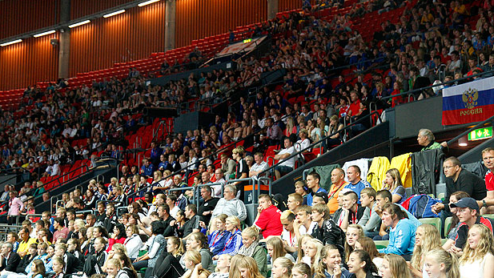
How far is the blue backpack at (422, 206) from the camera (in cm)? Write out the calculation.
Endpoints: (409, 201), (441, 201)
Real size ~ 34.5 cm
Size in the image = 441 - 409 = 32 px
Focal length ~ 660 px
Depth = focal length * real size / size in the image = 660 * 34.5 / 32 = 711.6 cm
